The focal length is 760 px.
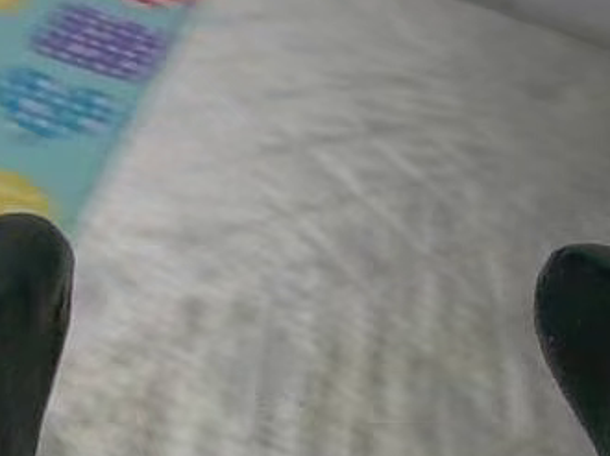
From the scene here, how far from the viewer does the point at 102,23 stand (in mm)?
872

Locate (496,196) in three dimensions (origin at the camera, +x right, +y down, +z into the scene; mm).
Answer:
(212, -35, 860)

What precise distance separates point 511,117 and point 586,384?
98.3cm

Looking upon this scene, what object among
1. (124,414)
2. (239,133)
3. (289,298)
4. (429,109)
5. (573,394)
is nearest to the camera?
(573,394)

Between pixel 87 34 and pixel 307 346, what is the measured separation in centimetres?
47.0

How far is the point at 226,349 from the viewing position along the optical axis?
0.564m

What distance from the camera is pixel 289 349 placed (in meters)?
0.584

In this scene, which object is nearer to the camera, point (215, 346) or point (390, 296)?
point (215, 346)

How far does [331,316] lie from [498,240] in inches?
9.81

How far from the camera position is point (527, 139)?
0.999 meters

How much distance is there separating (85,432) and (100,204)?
0.228 m

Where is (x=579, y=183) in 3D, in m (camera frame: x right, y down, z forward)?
(0.334, -0.054, 0.948)

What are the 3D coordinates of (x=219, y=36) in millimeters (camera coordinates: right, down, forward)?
(-108, -240, 946)

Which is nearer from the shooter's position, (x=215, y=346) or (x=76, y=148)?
(x=215, y=346)

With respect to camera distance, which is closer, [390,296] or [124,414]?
[124,414]

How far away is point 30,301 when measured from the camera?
8.2 centimetres

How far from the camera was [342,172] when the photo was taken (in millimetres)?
798

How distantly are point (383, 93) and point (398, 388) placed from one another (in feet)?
1.575

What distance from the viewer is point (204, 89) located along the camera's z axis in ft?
2.753

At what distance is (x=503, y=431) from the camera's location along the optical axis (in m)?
0.592

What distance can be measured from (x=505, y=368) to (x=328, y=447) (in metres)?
0.197

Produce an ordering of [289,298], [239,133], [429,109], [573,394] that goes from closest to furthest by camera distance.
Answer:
[573,394], [289,298], [239,133], [429,109]

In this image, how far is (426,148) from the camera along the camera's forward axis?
891 mm
